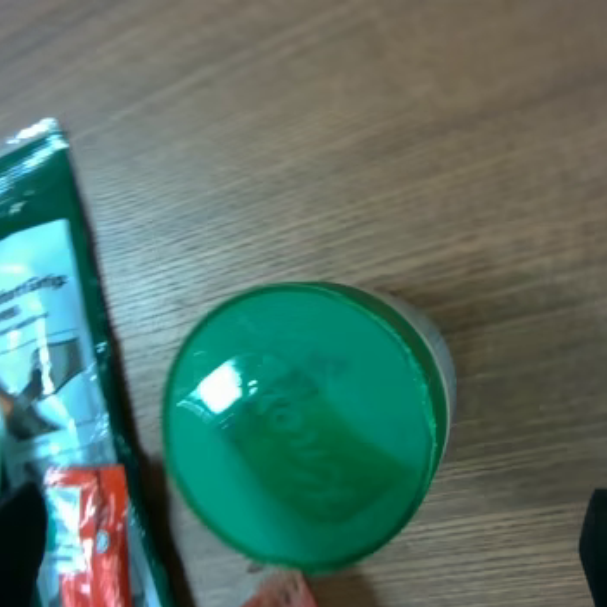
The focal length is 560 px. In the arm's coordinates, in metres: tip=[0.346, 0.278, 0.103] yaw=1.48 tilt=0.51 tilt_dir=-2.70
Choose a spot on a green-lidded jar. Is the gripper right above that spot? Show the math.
Green-lidded jar: at (312, 388)
Going straight down, the gripper lands at: (346, 473)
Offset right in the image: about -0.008 m
Offset up in the image: about 0.017 m
Image right, in the arm's axes = (cos(yaw), sin(yaw)) = (cos(1.48), sin(1.48)) = (0.091, 0.996)
Image up, in the arm's axes = (-sin(yaw), cos(yaw)) = (-0.996, 0.091)
Move = offset right * image right + offset up * image up = -0.008 * (0.091, 0.996) + 0.017 * (-0.996, 0.091) = (-0.018, -0.006) m
New position = tip + move = (0.346, 0.278) + (-0.018, -0.006) = (0.328, 0.272) m
Distance to move = sqrt((-0.018)^2 + (-0.006)^2) = 0.019 m
Lined up (within 0.02 m)? 0.019 < 0.02, so yes
